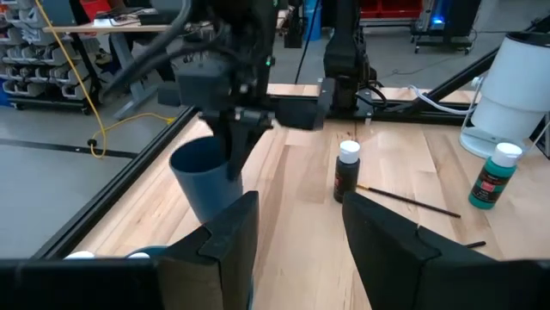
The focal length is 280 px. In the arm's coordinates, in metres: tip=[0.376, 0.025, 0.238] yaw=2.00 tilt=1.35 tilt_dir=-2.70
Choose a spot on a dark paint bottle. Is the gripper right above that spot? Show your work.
Dark paint bottle: pixel (348, 162)
Spot straight below the gripper: below the picture
Offset right in the picture: about 0.081 m
Offset up in the picture: about 0.239 m
Picture right, in the arm's axes = (cos(yaw), sin(yaw)) = (cos(2.00), sin(2.00)) = (-0.416, 0.909)
Picture up, in the arm's axes = (-sin(yaw), cos(yaw)) = (-0.909, -0.416)
Move = offset right * picture right + offset up * picture up = 0.081 * (-0.416, 0.909) + 0.239 * (-0.909, -0.416) = (-0.251, -0.026) m
New position = tip + move = (0.376, 0.025) + (-0.251, -0.026) = (0.125, -0.001) m
Length of the move = sqrt((-0.251)^2 + (-0.026)^2) = 0.252 m
Lined up (within 0.02 m)? 0.252 >= 0.02, so no
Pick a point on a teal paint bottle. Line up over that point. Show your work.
Teal paint bottle: pixel (501, 164)
Spot straight below the gripper: below the picture
Offset right in the picture: about 0.279 m
Offset up in the picture: about 0.221 m
Picture right, in the arm's axes = (cos(yaw), sin(yaw)) = (cos(2.00), sin(2.00)) = (-0.416, 0.909)
Picture up, in the arm's axes = (-sin(yaw), cos(yaw)) = (-0.909, -0.416)
Move = offset right * picture right + offset up * picture up = 0.279 * (-0.416, 0.909) + 0.221 * (-0.909, -0.416) = (-0.317, 0.162) m
New position = tip + move = (0.376, 0.025) + (-0.317, 0.162) = (0.059, 0.187) m
Length of the move = sqrt((-0.317)^2 + 0.162^2) = 0.356 m
Lined up to begin with (within 0.02 m)? 0.356 >= 0.02, so no
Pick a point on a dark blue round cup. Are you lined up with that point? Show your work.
Dark blue round cup: pixel (198, 159)
Spot straight below the gripper: below the picture
Offset right in the picture: about -0.124 m
Offset up in the picture: about 0.229 m
Picture right, in the arm's axes = (cos(yaw), sin(yaw)) = (cos(2.00), sin(2.00)) = (-0.416, 0.909)
Picture up, in the arm's axes = (-sin(yaw), cos(yaw)) = (-0.909, -0.416)
Move = offset right * picture right + offset up * picture up = -0.124 * (-0.416, 0.909) + 0.229 * (-0.909, -0.416) = (-0.157, -0.208) m
New position = tip + move = (0.376, 0.025) + (-0.157, -0.208) = (0.219, -0.183) m
Length of the move = sqrt((-0.157)^2 + (-0.208)^2) = 0.261 m
Lined up (within 0.02 m)? 0.261 >= 0.02, so no
